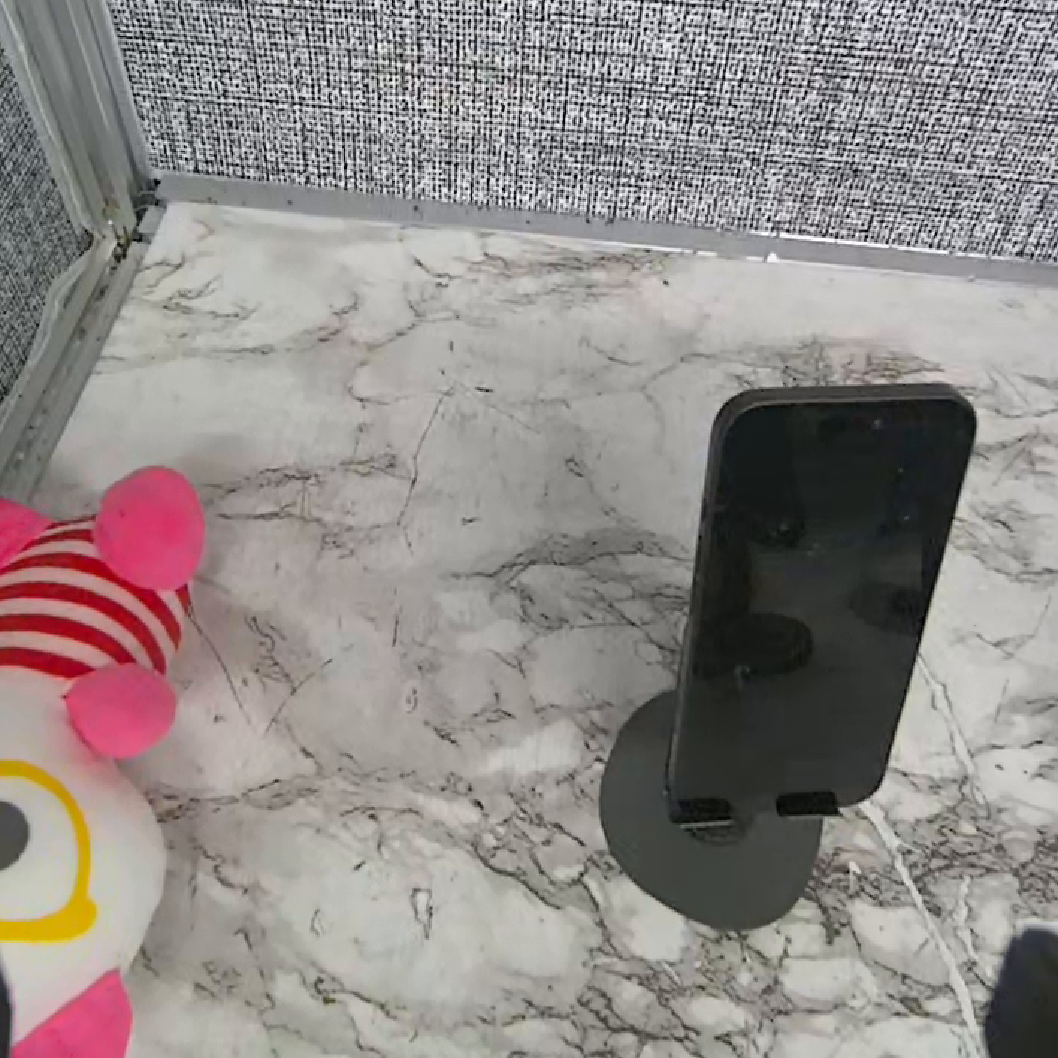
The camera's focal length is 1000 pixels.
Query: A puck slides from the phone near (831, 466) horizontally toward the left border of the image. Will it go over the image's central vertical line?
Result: Yes.
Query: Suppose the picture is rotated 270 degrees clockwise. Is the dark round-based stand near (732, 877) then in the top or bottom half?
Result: Top.
